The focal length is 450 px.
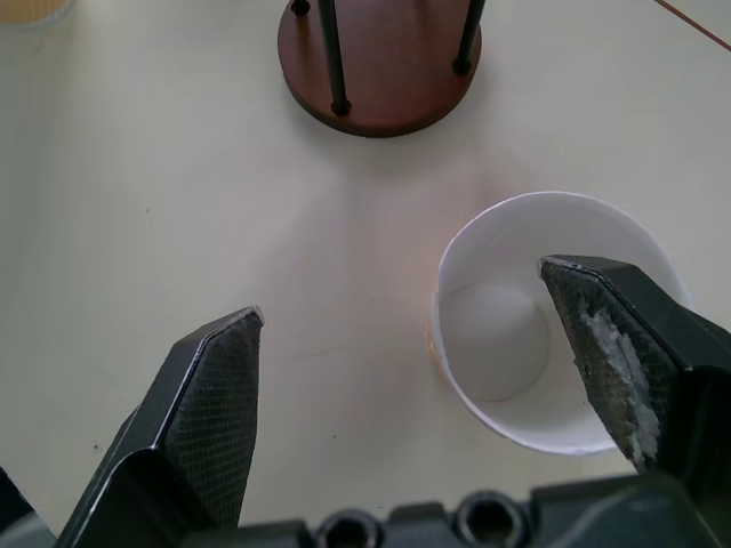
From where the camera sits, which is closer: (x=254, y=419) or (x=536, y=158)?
(x=254, y=419)

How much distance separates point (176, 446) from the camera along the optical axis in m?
0.063

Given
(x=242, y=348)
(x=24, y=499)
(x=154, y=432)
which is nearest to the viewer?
(x=154, y=432)

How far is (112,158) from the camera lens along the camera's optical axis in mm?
213

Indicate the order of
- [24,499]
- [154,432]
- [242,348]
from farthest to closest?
1. [24,499]
2. [242,348]
3. [154,432]

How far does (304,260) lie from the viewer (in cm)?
20.5

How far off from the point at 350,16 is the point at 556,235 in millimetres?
161

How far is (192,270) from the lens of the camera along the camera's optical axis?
202mm

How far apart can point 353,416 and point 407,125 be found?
137 mm

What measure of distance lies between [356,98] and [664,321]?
18.5 cm

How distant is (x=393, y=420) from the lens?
190mm

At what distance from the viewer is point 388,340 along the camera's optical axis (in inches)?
7.81

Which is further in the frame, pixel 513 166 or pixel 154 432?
pixel 513 166

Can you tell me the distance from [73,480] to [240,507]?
14.8 cm

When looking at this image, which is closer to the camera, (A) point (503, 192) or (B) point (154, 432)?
(B) point (154, 432)

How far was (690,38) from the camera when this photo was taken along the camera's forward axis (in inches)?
9.40

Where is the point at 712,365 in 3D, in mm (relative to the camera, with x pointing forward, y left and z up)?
(58, -46, -12)

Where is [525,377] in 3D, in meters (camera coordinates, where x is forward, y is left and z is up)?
(0.194, -0.071, -0.045)

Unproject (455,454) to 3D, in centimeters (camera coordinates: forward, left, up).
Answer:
(18.8, -4.0, -7.6)

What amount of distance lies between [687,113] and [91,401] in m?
0.314

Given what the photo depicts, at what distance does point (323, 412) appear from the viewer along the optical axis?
0.622 feet

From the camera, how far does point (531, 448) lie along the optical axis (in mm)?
116

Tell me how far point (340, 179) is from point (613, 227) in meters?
0.119
